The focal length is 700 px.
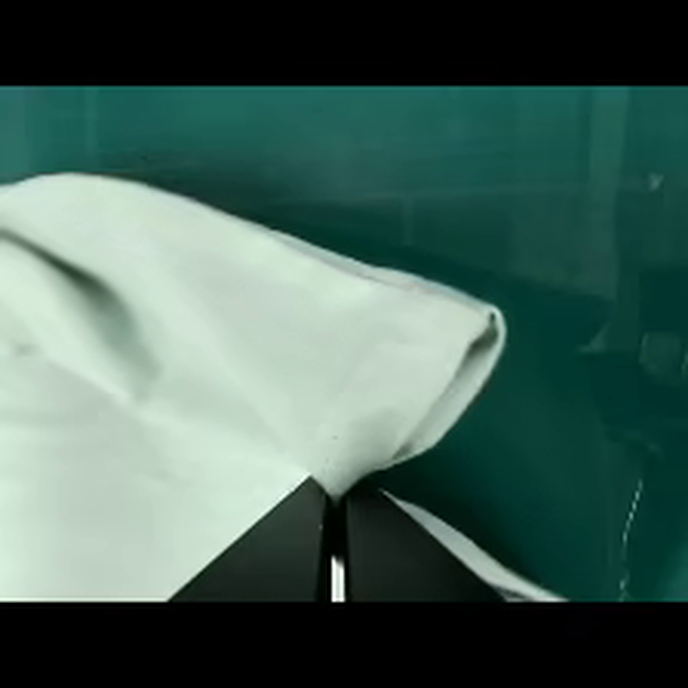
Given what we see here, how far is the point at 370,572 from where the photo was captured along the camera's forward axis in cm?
11.3

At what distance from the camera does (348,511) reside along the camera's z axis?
13.9 centimetres

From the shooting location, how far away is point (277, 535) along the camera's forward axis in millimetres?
126

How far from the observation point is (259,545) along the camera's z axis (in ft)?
0.401

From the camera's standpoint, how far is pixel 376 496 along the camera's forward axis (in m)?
0.146

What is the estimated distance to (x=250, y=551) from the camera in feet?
0.394

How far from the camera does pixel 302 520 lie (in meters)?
0.133

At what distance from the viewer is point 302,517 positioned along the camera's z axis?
135mm
